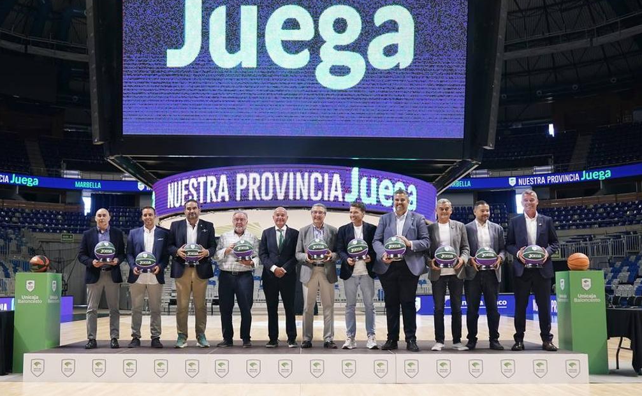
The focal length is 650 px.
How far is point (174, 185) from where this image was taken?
1487 cm

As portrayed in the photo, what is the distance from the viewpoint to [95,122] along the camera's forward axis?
1255 cm

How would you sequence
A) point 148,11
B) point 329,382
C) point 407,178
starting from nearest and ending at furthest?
point 329,382 < point 148,11 < point 407,178

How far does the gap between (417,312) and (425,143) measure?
426 inches

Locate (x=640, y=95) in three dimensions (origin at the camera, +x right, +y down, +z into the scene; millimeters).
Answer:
(17233, -5495, 36073)

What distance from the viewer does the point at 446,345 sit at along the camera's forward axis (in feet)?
27.4

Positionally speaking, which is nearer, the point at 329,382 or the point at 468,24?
the point at 329,382

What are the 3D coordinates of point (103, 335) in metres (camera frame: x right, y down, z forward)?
(-4.37, 2.76, 12.77)

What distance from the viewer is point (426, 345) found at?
27.2ft

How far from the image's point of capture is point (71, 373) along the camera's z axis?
7314mm

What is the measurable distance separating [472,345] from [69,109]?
35576mm

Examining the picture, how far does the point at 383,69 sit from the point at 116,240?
639 cm

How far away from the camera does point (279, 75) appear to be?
12.3 m

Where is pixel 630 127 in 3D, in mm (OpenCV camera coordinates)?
(16163, -3656, 34873)

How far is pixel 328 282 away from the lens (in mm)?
7986

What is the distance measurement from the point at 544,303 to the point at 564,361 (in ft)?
2.47

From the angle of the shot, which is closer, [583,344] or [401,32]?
[583,344]

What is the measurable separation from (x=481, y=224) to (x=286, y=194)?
662 centimetres

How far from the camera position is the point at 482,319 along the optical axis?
789 inches

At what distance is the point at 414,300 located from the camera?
7.85m

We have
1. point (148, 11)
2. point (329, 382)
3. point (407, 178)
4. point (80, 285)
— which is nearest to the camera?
point (329, 382)

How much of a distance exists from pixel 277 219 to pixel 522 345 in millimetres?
3334
